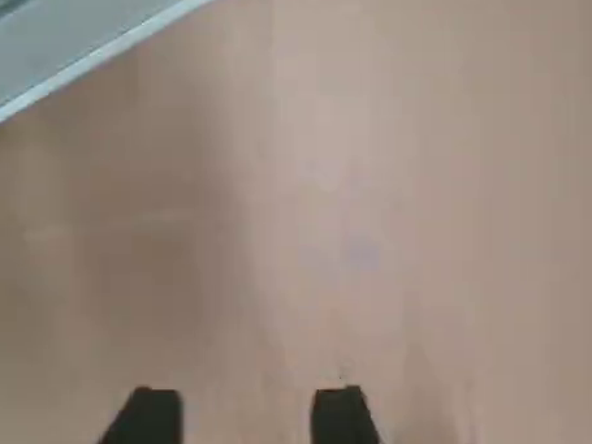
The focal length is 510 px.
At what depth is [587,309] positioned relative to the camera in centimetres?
52.5

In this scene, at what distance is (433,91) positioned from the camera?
0.48 m

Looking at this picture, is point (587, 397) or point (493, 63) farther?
point (587, 397)

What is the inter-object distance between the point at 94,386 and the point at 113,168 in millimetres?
226

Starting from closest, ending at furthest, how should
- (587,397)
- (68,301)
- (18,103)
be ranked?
(18,103)
(68,301)
(587,397)

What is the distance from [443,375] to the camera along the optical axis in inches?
20.71

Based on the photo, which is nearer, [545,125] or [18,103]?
[18,103]

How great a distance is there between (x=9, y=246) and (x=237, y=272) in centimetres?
22.4

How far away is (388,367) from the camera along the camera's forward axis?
1.709 feet

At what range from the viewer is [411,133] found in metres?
0.49

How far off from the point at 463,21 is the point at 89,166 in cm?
37.5

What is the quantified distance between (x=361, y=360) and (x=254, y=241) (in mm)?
166

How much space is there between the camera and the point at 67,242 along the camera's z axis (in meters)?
0.48

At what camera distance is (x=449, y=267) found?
0.51 m

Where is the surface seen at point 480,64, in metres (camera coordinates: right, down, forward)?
(0.173, -0.147, 0.484)

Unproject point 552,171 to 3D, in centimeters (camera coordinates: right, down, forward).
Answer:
(25.1, -4.9, 50.2)

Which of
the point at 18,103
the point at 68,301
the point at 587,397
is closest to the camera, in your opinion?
the point at 18,103

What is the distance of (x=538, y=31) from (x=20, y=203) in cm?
51.6

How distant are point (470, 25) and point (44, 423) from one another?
58.1cm

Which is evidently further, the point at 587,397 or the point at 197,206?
the point at 587,397

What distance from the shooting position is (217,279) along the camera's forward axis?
497mm

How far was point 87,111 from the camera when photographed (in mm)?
468

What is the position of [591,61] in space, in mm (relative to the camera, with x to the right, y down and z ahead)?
(279, -151, 490)
